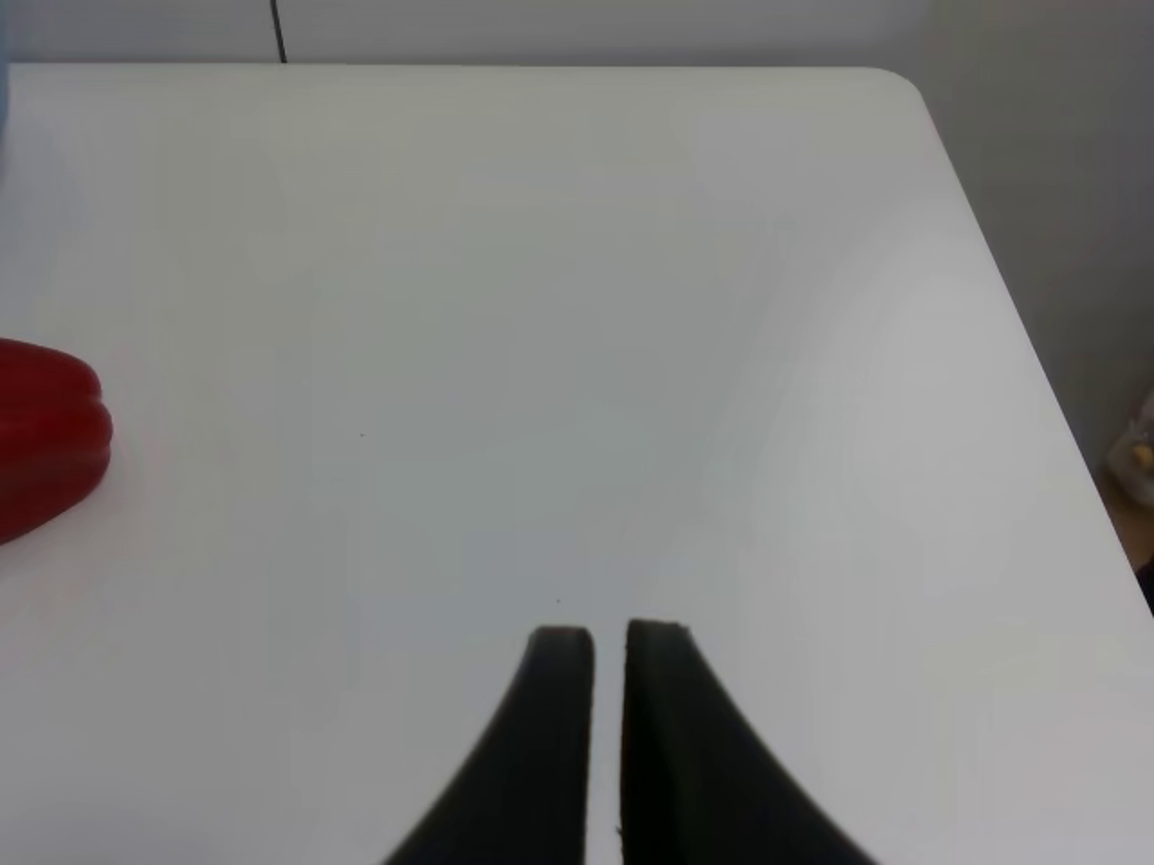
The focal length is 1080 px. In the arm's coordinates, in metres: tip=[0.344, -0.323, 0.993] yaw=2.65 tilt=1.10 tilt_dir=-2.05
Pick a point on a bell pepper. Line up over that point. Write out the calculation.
Bell pepper: pixel (54, 415)
Where the gripper would land: below the picture
Offset right in the picture ≈ -0.216 m
Offset up in the picture ≈ 0.237 m
Picture right, in the arm's axes = (cos(yaw), sin(yaw)) = (cos(2.65), sin(2.65)) = (-0.882, 0.472)
Picture up, in the arm's axes = (-sin(yaw), cos(yaw)) = (-0.472, -0.882)
Move = offset right * picture right + offset up * picture up = -0.216 * (-0.882, 0.472) + 0.237 * (-0.472, -0.882) = (0.079, -0.311) m
Goal = tip + move = (0.344, -0.323) + (0.079, -0.311) = (0.423, -0.634) m
Distance to move = sqrt(0.079^2 + (-0.311)^2) = 0.321 m
Lined up before the move (within 0.02 m)? 0.321 >= 0.02, so no
